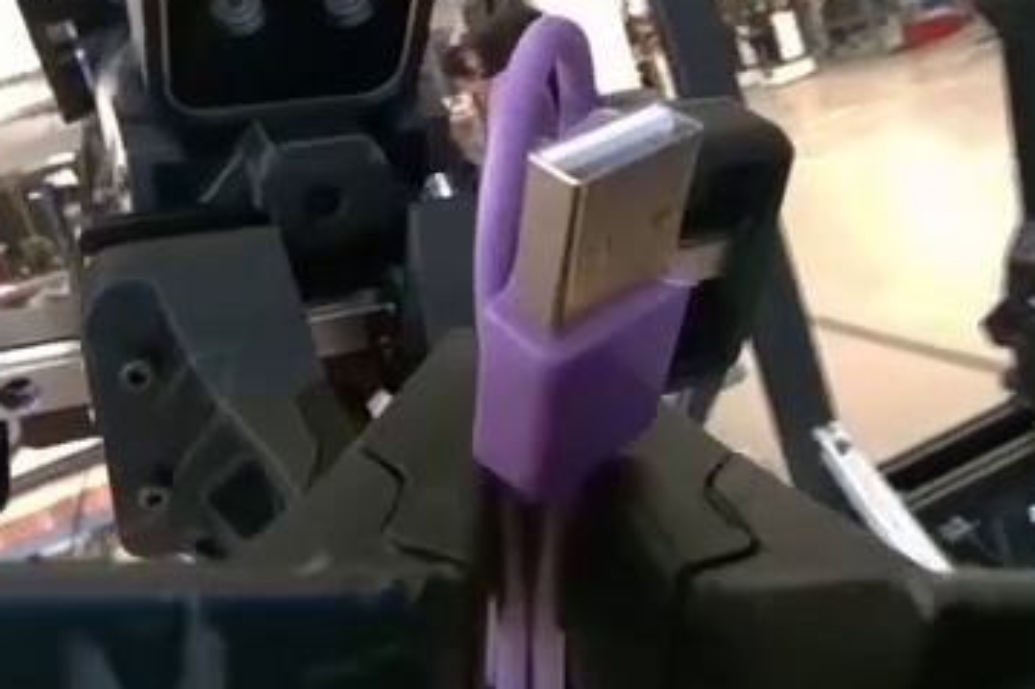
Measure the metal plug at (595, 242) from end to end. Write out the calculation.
Physical size ≈ 1.6 cm
Edges: (580, 321), (623, 109)
Apparent size = sqrt((623 - 580)^2 + (321 - 109)^2) = 216 px
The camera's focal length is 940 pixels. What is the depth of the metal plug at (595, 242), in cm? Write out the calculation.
Depth = focal length * physical size / apparent size = 940 * 1.6 / 216 = 7.0 cm
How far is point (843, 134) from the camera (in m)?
5.261
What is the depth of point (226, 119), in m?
0.167
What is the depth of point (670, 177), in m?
0.071
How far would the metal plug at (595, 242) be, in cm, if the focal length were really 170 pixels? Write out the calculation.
Depth = focal length * physical size / apparent size = 170 * 1.6 / 216 = 1.3 cm
